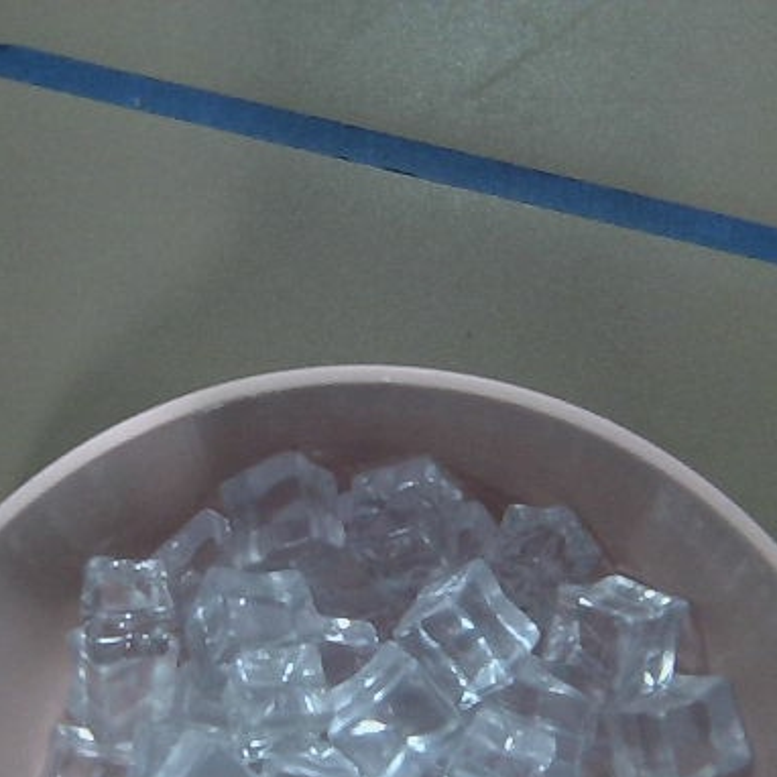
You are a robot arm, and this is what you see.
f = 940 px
> open gripper how much for the ice located at [464, 629]? A rough figure will do. Reply in plain English.
Side to side, the width of the ice located at [464, 629] is about 1 inch.
> Estimate how far from the lens the ice located at [464, 629] is. A rough figure will do. Reply in plain English.
From the lens, the ice located at [464, 629] is about 8 inches away.
